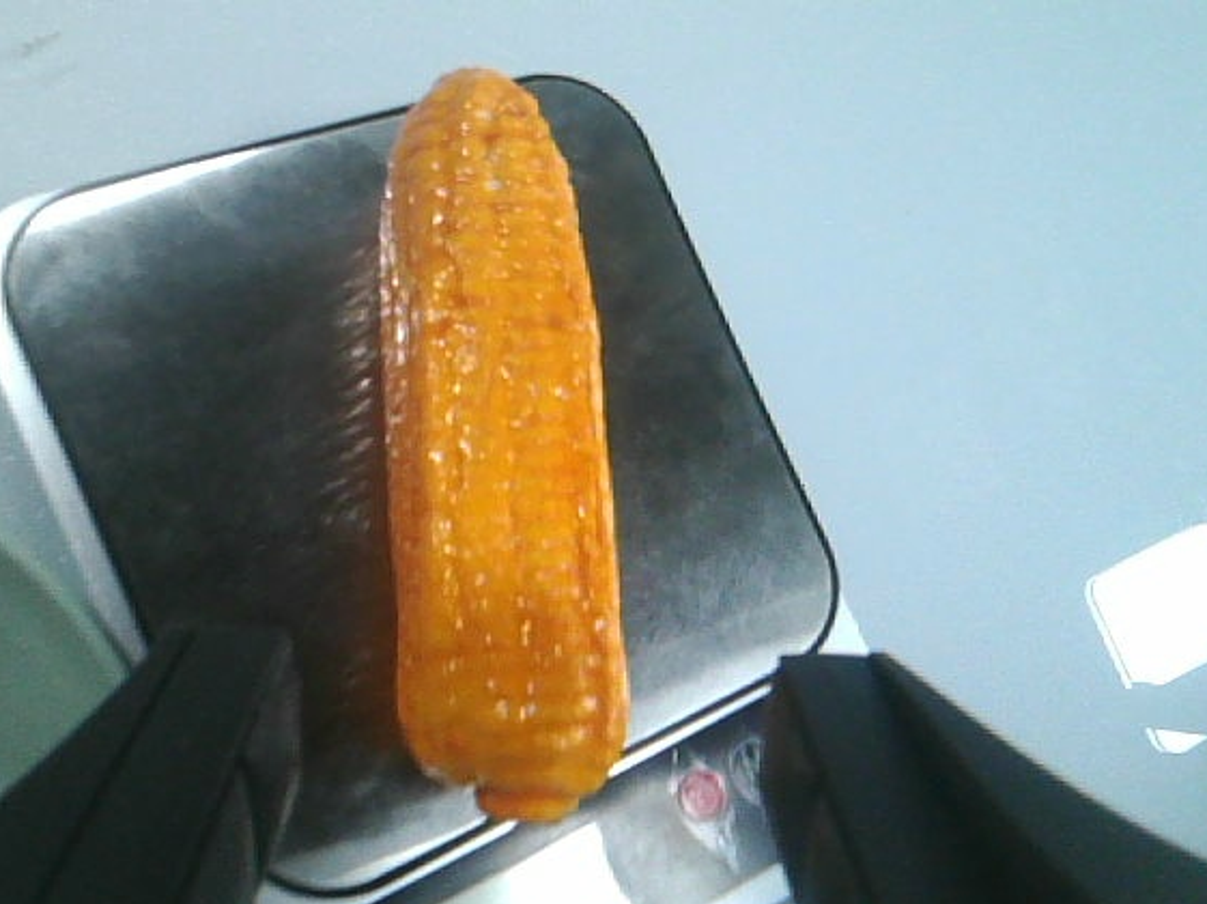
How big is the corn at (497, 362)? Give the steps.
Actual span ≈ 13.1 cm
Edges: (485, 71), (517, 819)
Apparent span = √((517 − 485)² + (819 − 71)²) = 749 px
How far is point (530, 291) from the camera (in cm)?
17.8
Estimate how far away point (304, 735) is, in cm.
18.9
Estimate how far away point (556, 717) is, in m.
0.165
